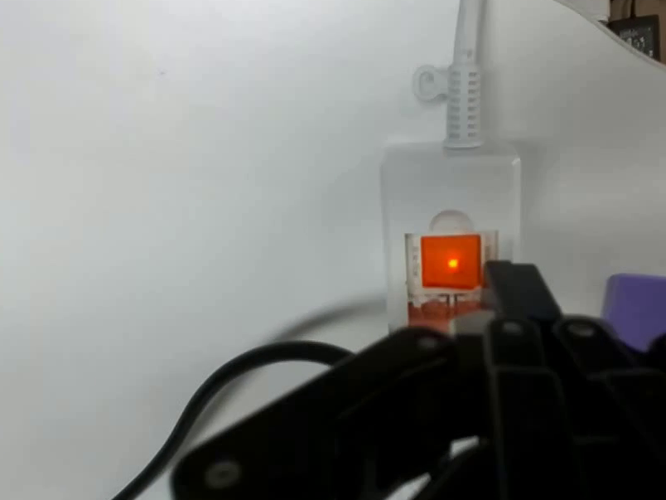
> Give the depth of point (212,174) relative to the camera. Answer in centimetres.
The camera is 26.1 cm from point (212,174).
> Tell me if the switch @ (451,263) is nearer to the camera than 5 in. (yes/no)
No.
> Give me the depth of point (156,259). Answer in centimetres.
27.7 cm.
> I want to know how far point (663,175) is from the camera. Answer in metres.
That's 0.235 m.
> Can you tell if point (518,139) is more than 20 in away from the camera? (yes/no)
No.
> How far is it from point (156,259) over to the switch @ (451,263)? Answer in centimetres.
Best guess: 13.2 cm.
